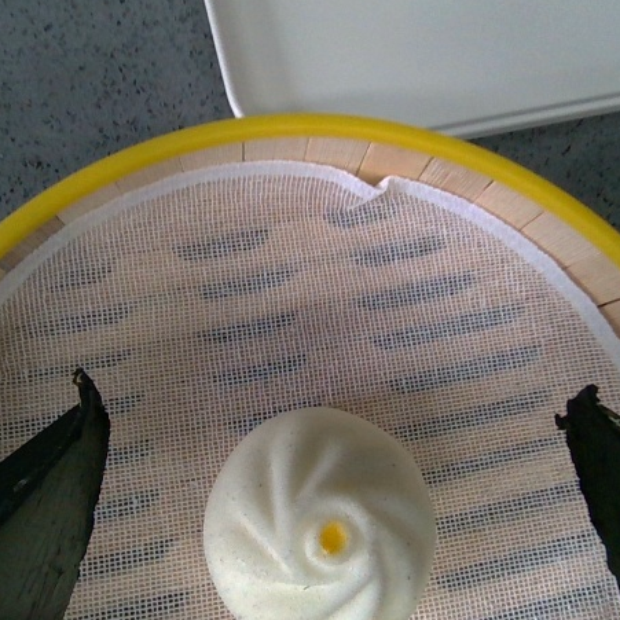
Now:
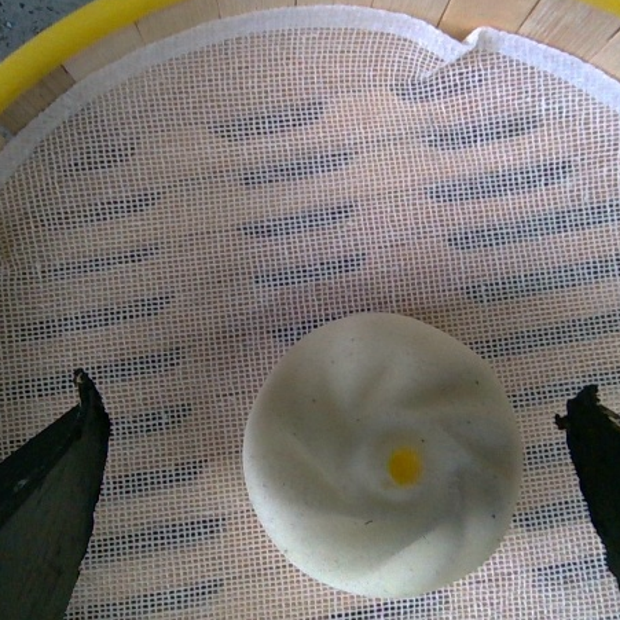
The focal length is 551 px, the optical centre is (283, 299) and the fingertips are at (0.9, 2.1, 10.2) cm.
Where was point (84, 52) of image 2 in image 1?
[73, 204]
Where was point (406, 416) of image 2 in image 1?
[334, 495]
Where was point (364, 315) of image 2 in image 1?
[303, 409]
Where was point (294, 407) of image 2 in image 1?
[245, 491]
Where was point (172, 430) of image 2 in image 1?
[142, 514]
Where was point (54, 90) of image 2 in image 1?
[47, 232]
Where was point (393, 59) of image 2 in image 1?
[324, 196]
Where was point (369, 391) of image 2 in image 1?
[304, 475]
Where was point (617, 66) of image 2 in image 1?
[495, 207]
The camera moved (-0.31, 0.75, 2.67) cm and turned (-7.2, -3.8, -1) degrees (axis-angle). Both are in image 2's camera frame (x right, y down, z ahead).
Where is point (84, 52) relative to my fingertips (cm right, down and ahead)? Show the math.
Same point in image 1: (73, 204)
Lens distortion: small
Corrected for the turn = (73, 204) rotated by (7.2, 3.8, 1) degrees = (111, 130)
Shift in y = 130 - 52 = 78 px
Pixels from centre = 130 - 299 = -169 px
Depth = (focal length × move down - pixels from centre × move ahead) / shift = (551 × 0.75 - (-169) × 2.67) / 78 = (413.25 - (-451.23)) / 78 = 864.48 / 78 = 11.1 cm
Right of the camera = (x - centre x) × depth / focal length = (84 - 283) × 11.1 / 551 = -4.0 cm
Down from the camera = (y - centre y) × depth / focal length = (52 - 299) × 11.1 / 551 = -5.0 cm
From the fingertips = (right, down, depth) - fingertips = (-4.0, -5.0, 11.1) - (0.9, 2.1, 10.2) = (-4.9, -7.1, 0.9) cm
Would closing now pinch that exact spot? no
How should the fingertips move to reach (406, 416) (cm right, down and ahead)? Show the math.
Same point in image 1: (334, 495)
Lens distortion: small
Corrected for the turn = (334, 495) rotated by (7.2, 3.8, 1) degrees = (366, 422)
Shift in x = 366 - 406 = -40 px
Pixels from centre = 366 - 283 = 83 px
Depth = (focal length × move right - pixels from centre × move ahead) / shift = (551 × (-0.31) - 83 × 2.67) / (-40) = (-170.81 - 221.61) / (-40) = -392.42 / (-40) = 9.8 cm
Right of the camera = (x - centre x) × depth / focal length = (406 - 283) × 9.8 / 551 = 2.2 cm
Down from the camera = (y - centre y) × depth / focal length = (416 - 299) × 9.8 / 551 = 2.1 cm
From the fingertips = (right, down, depth) - fingertips = (2.2, 2.1, 9.8) - (0.9, 2.1, 10.2) = (1.3, 0.0, -0.4) cm
Would closing now pinch that exact spot? yes
